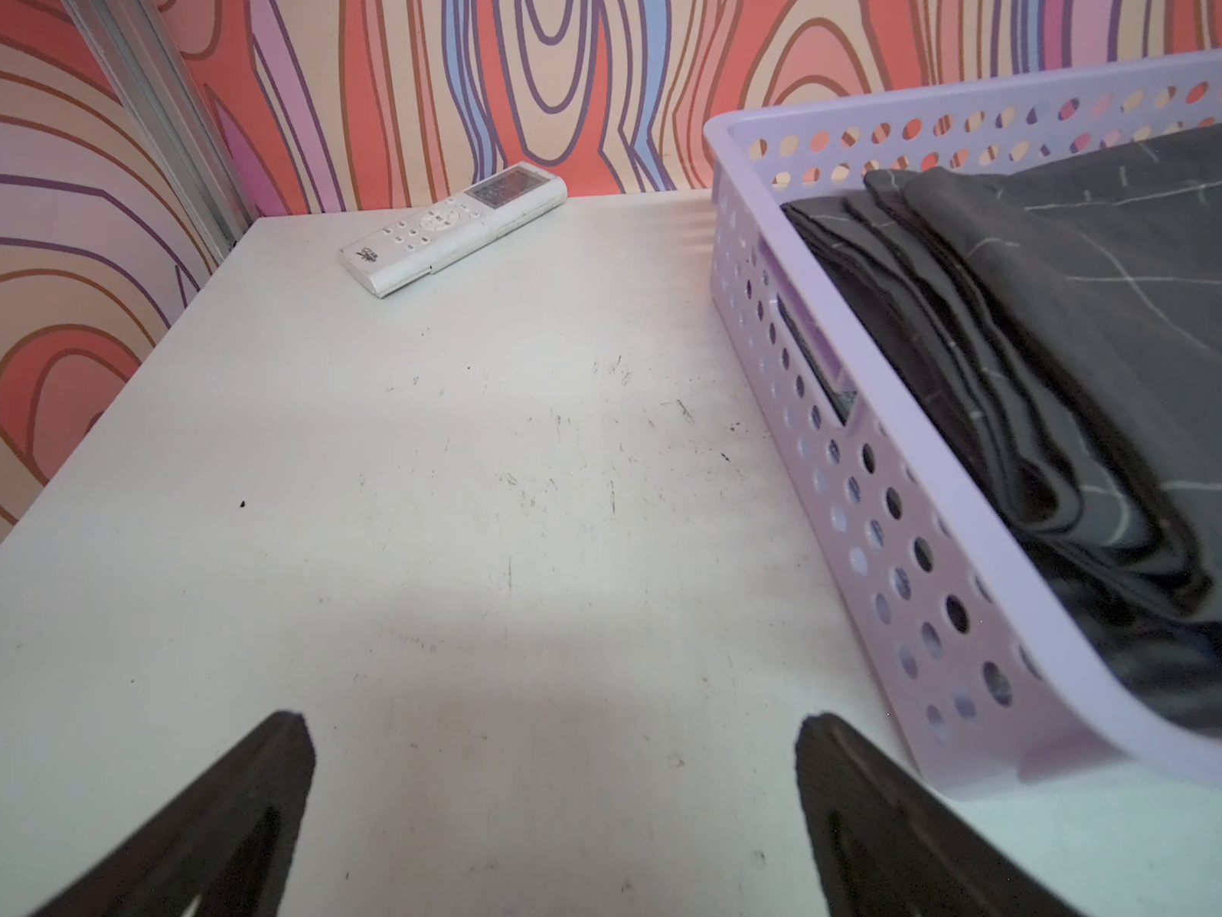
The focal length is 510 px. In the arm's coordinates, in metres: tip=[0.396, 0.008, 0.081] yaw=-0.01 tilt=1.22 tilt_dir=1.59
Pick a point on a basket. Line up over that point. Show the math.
Basket: at (1010, 706)
Where the gripper would land: (569, 821)
Gap right in the image ≈ 0.096 m
Gap up in the image ≈ 0.008 m
Image right, in the arm's axes = (cos(yaw), sin(yaw)) = (cos(-0.01), sin(-0.01)) = (1.000, -0.010)
Image up, in the arm's axes = (-sin(yaw), cos(yaw)) = (0.010, 1.000)
Move = gap right × image right + gap up × image up = 0.096 × (1.000, -0.010) + 0.008 × (0.010, 1.000) = (0.096, 0.007) m
New position = tip + move = (0.396, 0.008) + (0.096, 0.007) = (0.492, 0.015) m
Distance to move = √(0.096² + 0.007²) = 0.096 m
Already lined up (within 0.02 m)? 0.096 ≥ 0.02, so no
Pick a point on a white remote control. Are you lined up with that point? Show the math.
White remote control: at (403, 253)
Where the gripper would land: (569, 821)
Gap right in the image ≈ -0.096 m
Gap up in the image ≈ 0.279 m
Image right, in the arm's axes = (cos(yaw), sin(yaw)) = (cos(-0.01), sin(-0.01)) = (1.000, -0.010)
Image up, in the arm's axes = (-sin(yaw), cos(yaw)) = (0.010, 1.000)
Move = gap right × image right + gap up × image up = -0.096 × (1.000, -0.010) + 0.279 × (0.010, 1.000) = (-0.093, 0.280) m
New position = tip + move = (0.396, 0.008) + (-0.093, 0.280) = (0.303, 0.288) m
Distance to move = √((-0.093)² + 0.280²) = 0.295 m
Lined up (within 0.02 m)? 0.295 ≥ 0.02, so no
